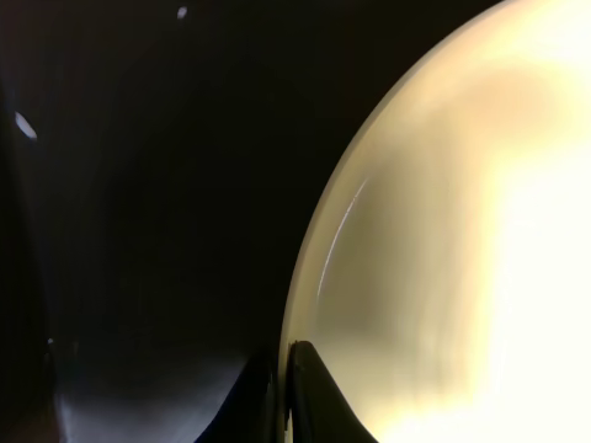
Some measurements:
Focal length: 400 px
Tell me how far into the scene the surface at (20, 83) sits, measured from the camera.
About 93 mm.
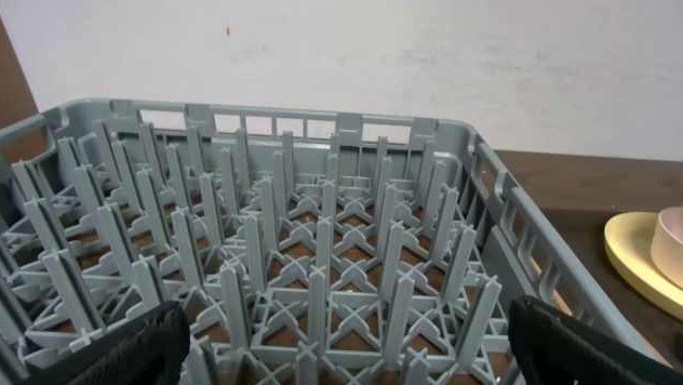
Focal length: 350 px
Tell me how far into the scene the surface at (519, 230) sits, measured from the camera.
About 300 mm.
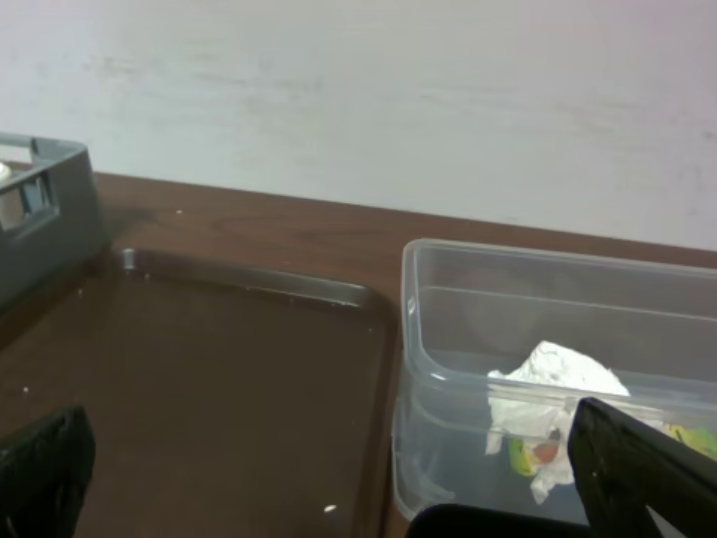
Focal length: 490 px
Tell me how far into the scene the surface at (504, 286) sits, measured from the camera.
About 324 mm.
